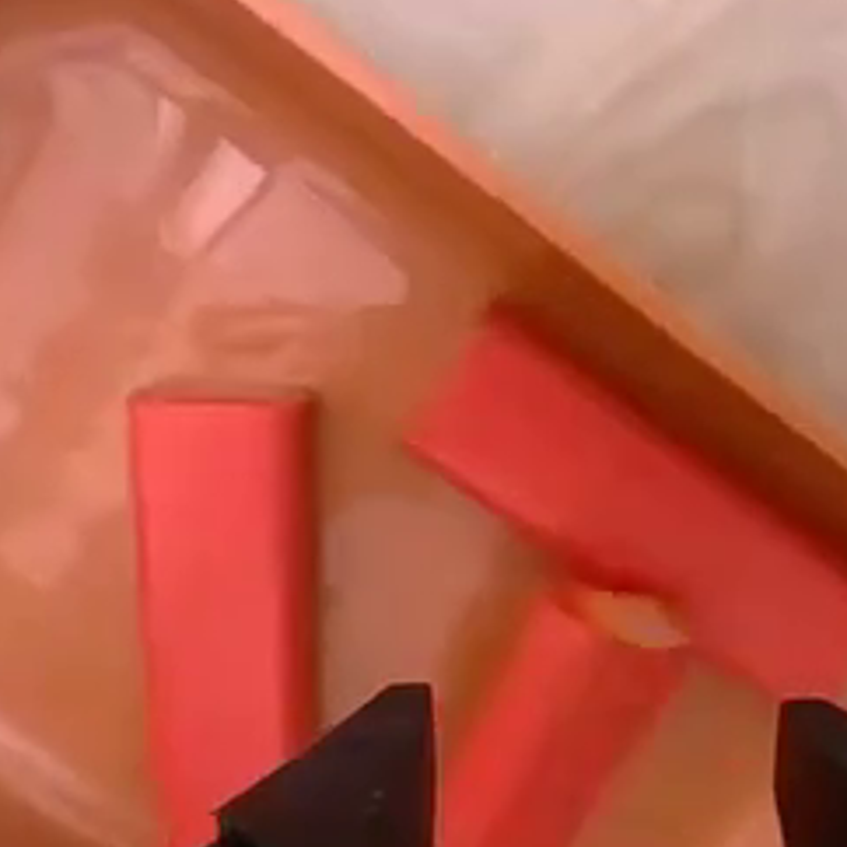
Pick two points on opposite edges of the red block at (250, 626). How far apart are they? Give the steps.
True size ≈ 2.4 cm
Endpoints: (141, 626), (309, 626)
Size in the image = 309 - 141 = 168 px
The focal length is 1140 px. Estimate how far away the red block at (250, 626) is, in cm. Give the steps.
Distance from the camera = focal length · true size / size in the image = 1140 · 2.4 / 168 = 16.3 cm
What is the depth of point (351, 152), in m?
0.160
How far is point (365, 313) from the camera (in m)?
0.167
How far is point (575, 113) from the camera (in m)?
0.163
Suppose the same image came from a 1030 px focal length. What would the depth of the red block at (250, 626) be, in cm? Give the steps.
Distance from the camera = focal length · true size / size in the image = 1030 · 2.4 / 168 = 14.7 cm
